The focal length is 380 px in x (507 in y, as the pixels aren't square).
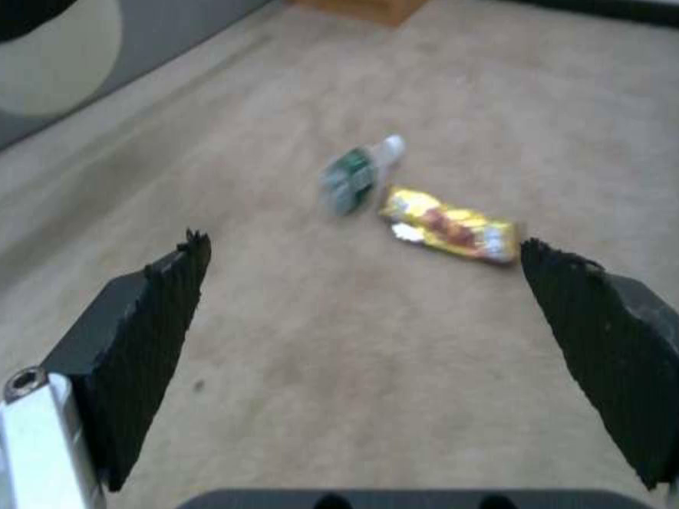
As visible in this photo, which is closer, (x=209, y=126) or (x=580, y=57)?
(x=209, y=126)

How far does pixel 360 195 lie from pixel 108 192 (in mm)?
445

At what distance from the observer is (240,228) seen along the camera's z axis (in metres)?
0.586

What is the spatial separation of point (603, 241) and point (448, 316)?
270 mm

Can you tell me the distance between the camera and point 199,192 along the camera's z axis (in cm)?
64.5

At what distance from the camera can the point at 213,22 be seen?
3.489ft

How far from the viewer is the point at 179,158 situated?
2.321 feet

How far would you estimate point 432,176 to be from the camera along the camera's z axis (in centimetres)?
64.9

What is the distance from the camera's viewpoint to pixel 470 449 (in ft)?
1.250

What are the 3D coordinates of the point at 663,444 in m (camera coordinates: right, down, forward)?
(0.065, 0.029, 0.076)

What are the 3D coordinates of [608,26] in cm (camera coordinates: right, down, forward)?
(73.8, -47.1, 102.1)

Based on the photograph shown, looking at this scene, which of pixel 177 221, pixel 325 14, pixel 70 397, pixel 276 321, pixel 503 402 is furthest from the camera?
pixel 325 14

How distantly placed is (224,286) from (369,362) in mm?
217

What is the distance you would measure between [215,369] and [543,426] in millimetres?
365

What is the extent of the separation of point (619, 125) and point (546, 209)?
0.962 feet

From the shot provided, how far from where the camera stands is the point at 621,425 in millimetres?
87

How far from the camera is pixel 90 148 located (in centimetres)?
73.8

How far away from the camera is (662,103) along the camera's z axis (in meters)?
0.774

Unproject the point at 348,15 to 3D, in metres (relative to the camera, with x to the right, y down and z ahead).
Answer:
(0.028, -0.548, 1.135)

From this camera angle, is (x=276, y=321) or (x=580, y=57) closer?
(x=276, y=321)

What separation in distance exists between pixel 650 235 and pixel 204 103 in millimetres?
845

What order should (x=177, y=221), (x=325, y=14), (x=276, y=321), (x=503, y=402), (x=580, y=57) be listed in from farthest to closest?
(x=325, y=14)
(x=580, y=57)
(x=177, y=221)
(x=276, y=321)
(x=503, y=402)
